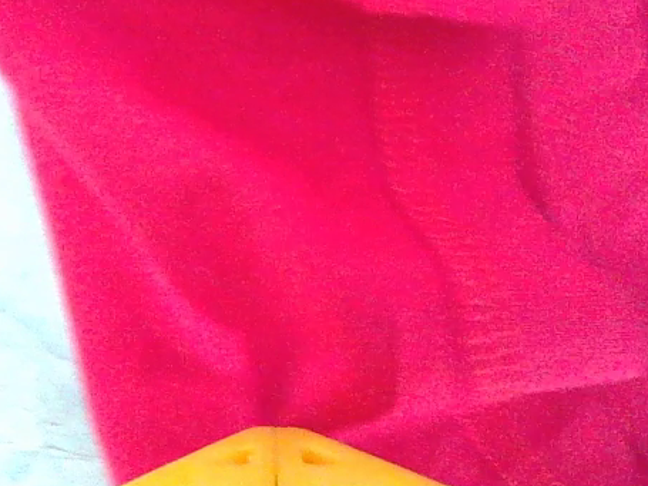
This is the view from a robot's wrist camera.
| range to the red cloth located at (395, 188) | 11 cm |
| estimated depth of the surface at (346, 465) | 8 cm |
